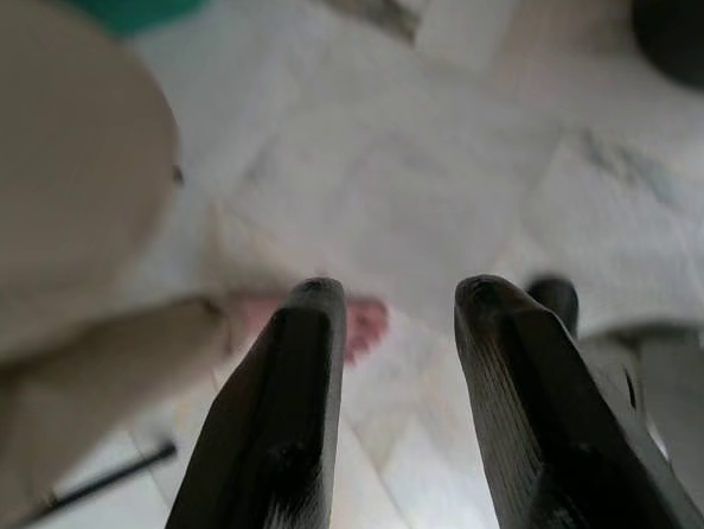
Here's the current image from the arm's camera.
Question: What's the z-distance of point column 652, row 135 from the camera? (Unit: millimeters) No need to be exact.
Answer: approx. 583 mm

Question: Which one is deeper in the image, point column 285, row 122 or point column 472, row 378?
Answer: point column 285, row 122

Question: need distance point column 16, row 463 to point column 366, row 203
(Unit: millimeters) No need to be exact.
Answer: approx. 471 mm

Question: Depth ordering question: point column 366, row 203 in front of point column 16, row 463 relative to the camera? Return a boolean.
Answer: false

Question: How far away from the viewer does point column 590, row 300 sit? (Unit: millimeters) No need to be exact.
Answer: approx. 595 mm

